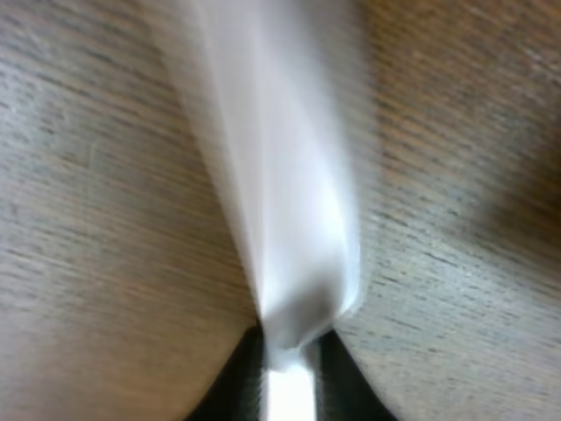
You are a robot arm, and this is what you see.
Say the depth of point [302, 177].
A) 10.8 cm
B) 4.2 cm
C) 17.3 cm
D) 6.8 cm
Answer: D
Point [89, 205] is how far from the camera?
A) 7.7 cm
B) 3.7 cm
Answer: A
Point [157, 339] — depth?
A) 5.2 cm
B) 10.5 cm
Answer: B
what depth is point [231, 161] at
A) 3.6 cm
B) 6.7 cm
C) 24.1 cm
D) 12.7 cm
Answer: B
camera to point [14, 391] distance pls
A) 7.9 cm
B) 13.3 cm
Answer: B
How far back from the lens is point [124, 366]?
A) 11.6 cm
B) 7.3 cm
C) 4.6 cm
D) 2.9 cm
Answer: A
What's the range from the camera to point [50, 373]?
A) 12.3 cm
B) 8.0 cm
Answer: A
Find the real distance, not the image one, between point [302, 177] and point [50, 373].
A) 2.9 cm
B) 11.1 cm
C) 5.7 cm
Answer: B
